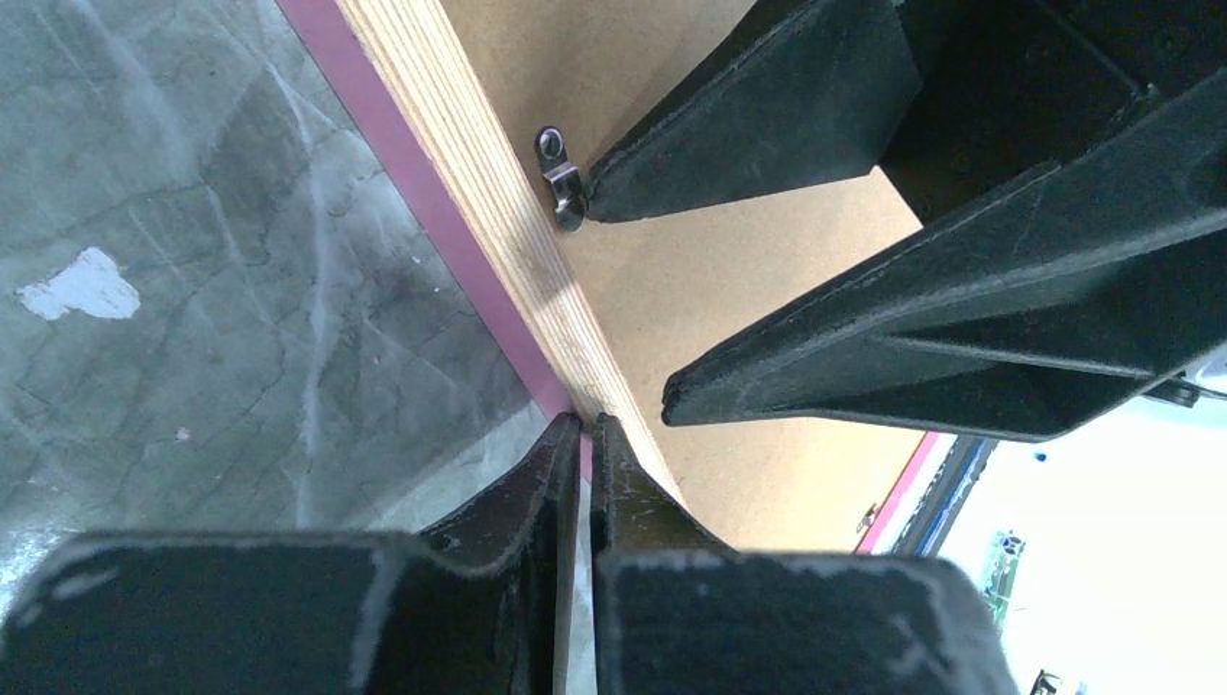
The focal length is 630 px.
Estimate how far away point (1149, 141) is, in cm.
7.4
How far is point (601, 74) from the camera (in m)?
0.134
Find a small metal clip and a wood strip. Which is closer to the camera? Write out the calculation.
Small metal clip: pixel (560, 173), depth ~ 13.0 cm
Wood strip: pixel (402, 29), depth ~ 9.3 cm
Depths: 9.3 < 13.0
Answer: wood strip
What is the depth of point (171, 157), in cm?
9.3
